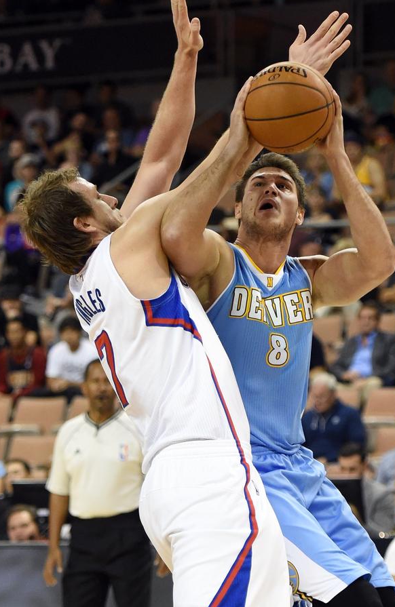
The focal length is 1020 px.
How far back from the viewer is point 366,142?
1454 cm

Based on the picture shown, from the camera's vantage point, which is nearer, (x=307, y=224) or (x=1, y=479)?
(x=1, y=479)

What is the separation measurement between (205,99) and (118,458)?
1121 cm

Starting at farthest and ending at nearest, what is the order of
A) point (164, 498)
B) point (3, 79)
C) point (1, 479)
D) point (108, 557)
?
point (3, 79), point (1, 479), point (108, 557), point (164, 498)

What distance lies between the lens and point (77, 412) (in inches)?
416

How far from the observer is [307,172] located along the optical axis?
13814 millimetres

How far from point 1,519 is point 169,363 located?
16.8ft

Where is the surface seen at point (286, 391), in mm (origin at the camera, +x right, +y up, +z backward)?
(356, -352, -4086)

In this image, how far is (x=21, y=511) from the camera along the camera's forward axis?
25.8ft

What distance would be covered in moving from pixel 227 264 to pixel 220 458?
925 mm

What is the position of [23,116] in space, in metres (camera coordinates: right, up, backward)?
(-3.25, 3.48, -19.17)

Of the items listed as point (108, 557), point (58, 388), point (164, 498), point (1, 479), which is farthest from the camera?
point (58, 388)

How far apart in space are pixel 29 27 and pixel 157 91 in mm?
2528

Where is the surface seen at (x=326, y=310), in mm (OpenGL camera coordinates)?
(1524, -80, -12072)

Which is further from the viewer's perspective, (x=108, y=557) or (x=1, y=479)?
(x=1, y=479)

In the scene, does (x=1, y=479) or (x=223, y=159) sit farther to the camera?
(x=1, y=479)

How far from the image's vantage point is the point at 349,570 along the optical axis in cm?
380

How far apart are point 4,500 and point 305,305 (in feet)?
16.1

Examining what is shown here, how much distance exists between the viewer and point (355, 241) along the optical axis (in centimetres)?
417

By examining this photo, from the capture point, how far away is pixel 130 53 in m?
17.6

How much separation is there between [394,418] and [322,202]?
13.4 feet

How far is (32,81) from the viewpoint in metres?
18.4

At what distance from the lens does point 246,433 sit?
367 centimetres
